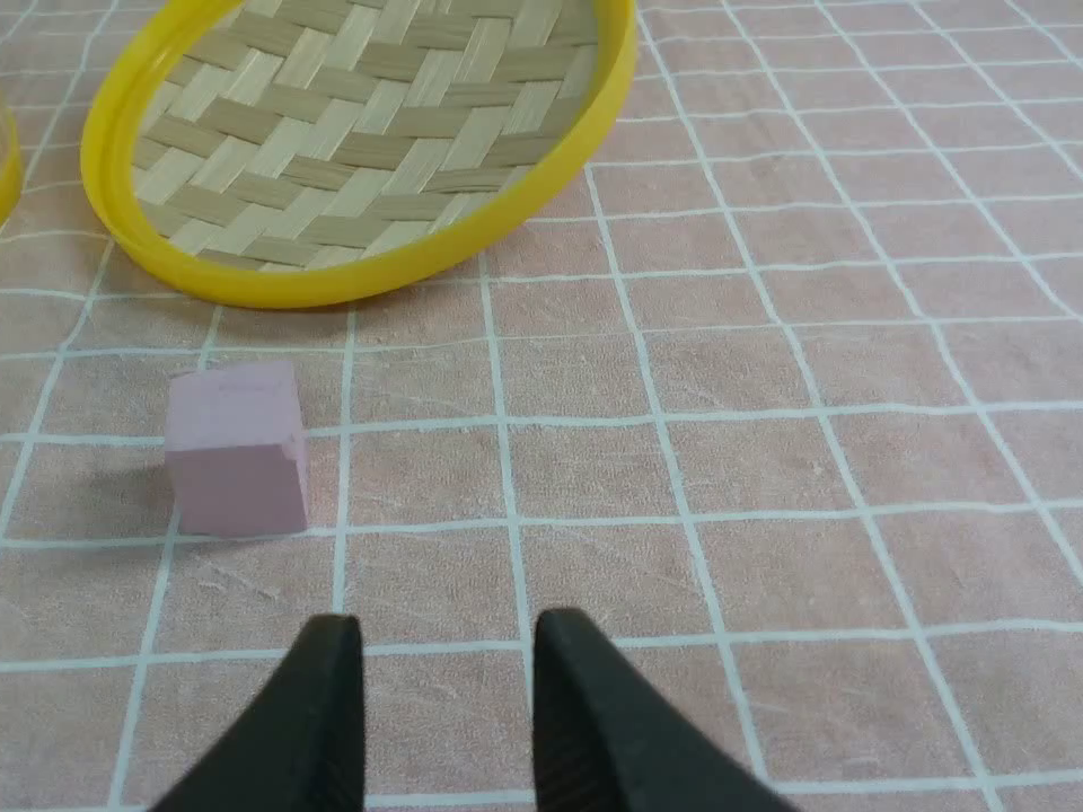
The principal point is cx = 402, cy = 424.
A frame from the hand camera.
Input: Give the 3D coordinates of the lid relative to the camera origin, in millimetres, with the axis convention x right, y down, z forward.
Output: (-18, -116, 412)
